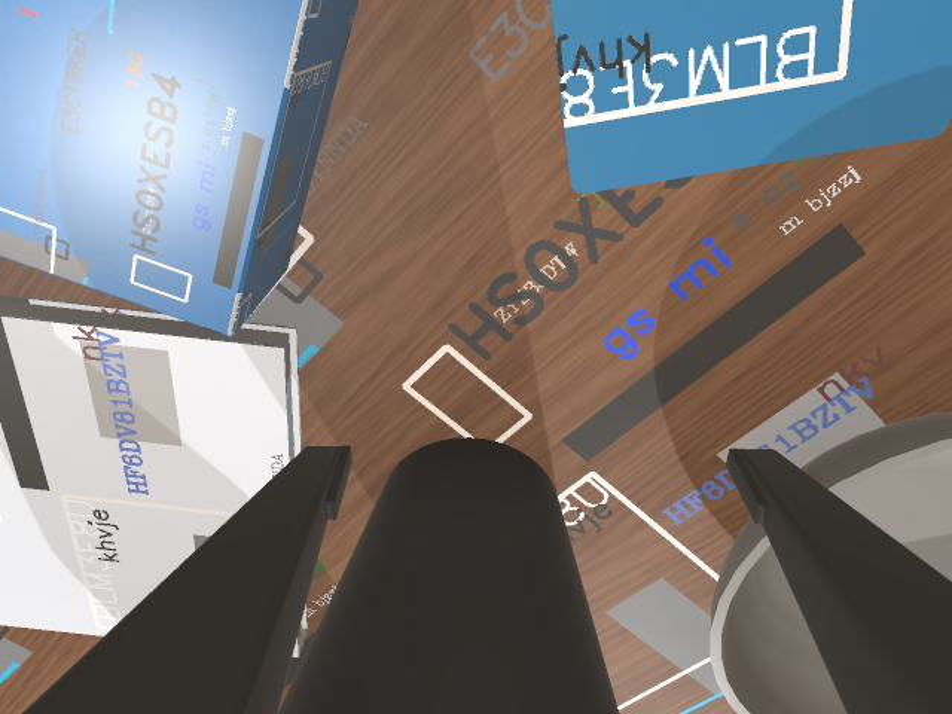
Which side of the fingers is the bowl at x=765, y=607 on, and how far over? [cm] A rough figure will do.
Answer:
8 cm right
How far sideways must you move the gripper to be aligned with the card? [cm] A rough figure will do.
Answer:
5 cm right
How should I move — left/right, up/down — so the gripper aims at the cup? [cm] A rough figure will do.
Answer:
1 cm left, then 4 cm down
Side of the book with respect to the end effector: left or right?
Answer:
Left
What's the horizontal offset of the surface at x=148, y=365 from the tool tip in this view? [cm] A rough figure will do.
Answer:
10 cm left
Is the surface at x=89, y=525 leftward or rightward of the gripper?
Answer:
Left
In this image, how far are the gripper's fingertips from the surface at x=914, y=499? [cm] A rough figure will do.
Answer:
15 cm
